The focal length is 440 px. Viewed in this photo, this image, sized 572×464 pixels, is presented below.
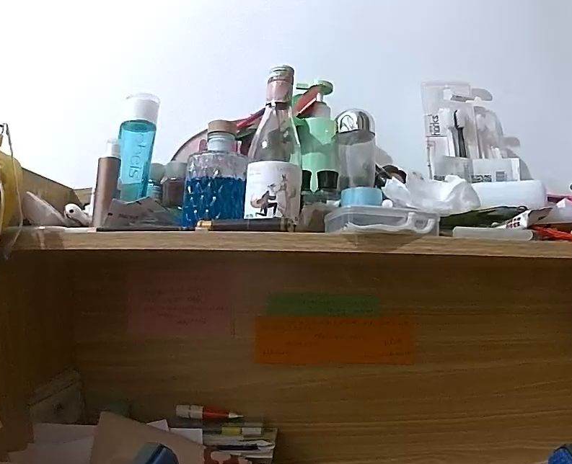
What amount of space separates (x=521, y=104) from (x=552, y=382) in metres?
0.426

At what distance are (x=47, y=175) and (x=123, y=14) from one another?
11.08 inches

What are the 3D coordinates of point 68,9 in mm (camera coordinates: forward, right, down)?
(646, -393, -407)

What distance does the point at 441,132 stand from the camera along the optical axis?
530 millimetres

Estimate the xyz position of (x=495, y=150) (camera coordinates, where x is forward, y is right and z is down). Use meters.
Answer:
(0.529, 0.267, -0.116)

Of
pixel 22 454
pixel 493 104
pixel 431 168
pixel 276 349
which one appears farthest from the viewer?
pixel 493 104

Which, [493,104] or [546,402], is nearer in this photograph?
[546,402]

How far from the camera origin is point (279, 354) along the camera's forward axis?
0.548 m

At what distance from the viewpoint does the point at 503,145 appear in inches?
21.08

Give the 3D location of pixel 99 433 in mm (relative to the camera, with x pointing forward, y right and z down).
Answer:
(410, -209, 201)

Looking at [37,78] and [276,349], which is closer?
[276,349]

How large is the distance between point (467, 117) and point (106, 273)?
51.5 centimetres

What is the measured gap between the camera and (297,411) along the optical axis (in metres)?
0.536

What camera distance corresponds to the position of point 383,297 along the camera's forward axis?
552 mm

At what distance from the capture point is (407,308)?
21.59 inches

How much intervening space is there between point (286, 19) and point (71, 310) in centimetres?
51.3

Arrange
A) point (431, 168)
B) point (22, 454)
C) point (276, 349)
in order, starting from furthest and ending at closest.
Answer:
point (276, 349) → point (431, 168) → point (22, 454)

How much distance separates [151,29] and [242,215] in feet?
1.393

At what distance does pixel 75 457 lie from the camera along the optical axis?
0.395 m

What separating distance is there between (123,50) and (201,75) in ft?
0.481

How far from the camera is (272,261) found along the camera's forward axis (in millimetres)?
564

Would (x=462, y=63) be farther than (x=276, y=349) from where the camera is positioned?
Yes

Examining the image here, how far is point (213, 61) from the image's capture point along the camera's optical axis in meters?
0.618
